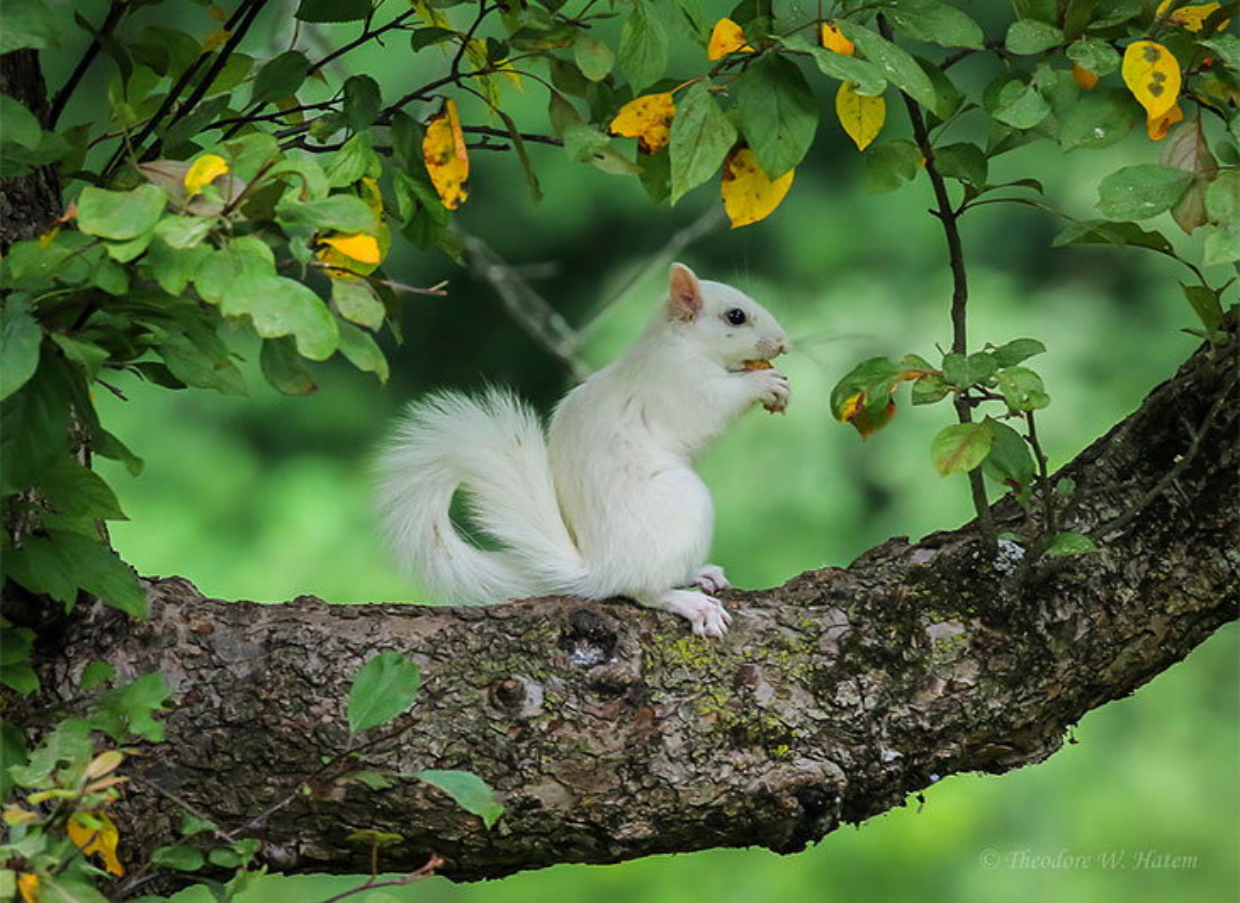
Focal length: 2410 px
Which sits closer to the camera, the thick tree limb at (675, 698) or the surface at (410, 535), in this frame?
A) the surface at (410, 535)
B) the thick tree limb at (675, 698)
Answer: B
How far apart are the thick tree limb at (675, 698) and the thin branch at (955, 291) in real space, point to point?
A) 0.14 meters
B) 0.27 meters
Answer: B
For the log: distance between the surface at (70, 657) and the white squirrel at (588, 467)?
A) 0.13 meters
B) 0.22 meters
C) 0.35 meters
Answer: C
